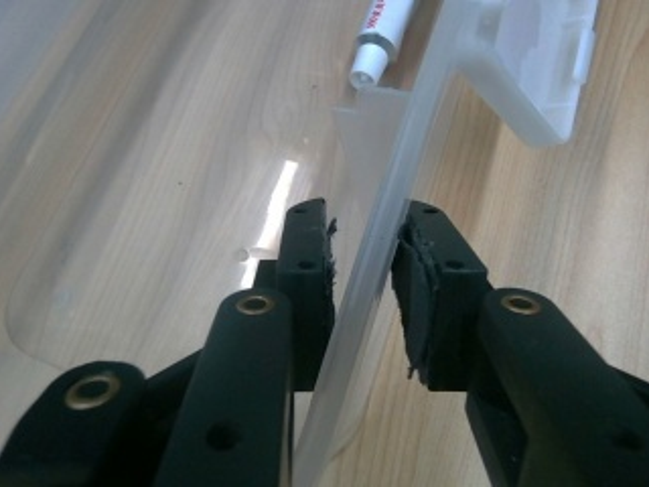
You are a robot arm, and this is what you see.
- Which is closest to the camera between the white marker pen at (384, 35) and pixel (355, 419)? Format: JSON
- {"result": "pixel (355, 419)"}
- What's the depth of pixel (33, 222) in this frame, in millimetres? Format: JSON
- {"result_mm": 224}
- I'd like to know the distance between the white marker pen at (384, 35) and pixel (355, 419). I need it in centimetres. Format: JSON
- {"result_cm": 16.1}
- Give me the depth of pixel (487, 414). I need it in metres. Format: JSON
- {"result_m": 0.074}
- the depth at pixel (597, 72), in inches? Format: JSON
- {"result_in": 7.7}
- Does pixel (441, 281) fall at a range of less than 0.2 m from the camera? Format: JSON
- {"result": true}
